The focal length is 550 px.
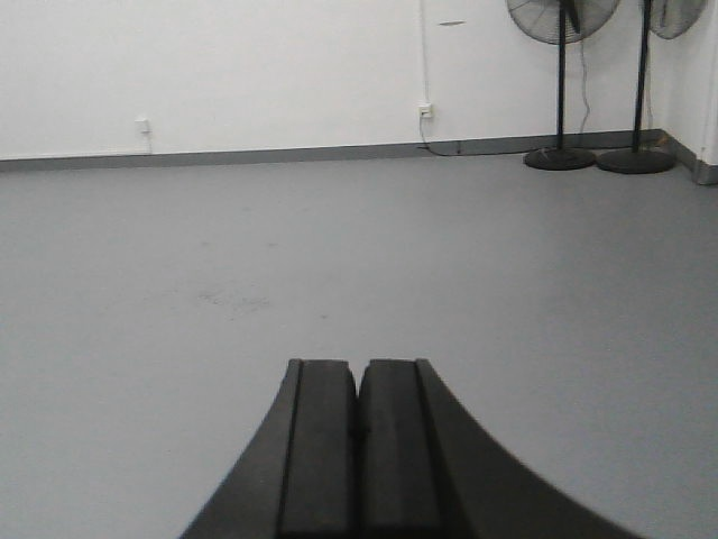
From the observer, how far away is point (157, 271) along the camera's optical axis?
2011 millimetres

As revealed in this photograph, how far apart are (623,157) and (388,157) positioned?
1.426 metres

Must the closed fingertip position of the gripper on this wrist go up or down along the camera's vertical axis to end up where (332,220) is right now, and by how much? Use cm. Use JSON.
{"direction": "up", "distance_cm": 15.7}

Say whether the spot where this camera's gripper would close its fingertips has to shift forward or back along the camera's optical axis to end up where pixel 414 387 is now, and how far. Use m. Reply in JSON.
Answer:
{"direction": "back", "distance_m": 0.021}

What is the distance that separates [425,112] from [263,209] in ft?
5.200

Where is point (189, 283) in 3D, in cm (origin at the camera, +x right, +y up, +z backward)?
(-57.1, -10.9, -189.7)

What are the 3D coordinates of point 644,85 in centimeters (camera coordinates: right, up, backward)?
(153.5, 88.6, -301.2)

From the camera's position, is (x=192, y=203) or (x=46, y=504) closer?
(x=46, y=504)

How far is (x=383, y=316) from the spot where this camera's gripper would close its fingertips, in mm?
1509

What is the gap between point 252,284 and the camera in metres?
1.854

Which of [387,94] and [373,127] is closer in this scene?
[373,127]

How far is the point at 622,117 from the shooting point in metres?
3.322

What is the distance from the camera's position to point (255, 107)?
3820 mm

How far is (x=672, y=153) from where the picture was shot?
3111 mm

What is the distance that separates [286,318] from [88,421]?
0.594 m

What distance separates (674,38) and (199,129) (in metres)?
2.611

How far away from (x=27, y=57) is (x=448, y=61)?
2951 mm

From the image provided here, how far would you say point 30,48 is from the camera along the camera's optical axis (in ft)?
12.953

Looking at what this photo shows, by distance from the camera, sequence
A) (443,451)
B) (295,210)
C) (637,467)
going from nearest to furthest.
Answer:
(443,451) → (637,467) → (295,210)

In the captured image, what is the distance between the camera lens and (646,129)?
10.766 ft

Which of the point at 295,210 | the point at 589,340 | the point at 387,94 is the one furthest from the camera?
the point at 387,94

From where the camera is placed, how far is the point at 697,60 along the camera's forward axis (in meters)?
2.760

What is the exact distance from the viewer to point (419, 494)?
0.320 feet

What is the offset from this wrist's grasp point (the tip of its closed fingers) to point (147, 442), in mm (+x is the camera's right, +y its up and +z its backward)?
(-469, -398, -1137)

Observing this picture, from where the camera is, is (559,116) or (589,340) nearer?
(589,340)

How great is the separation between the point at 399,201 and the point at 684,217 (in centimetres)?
119.4

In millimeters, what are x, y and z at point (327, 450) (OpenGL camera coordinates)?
(-5, -35, -99)
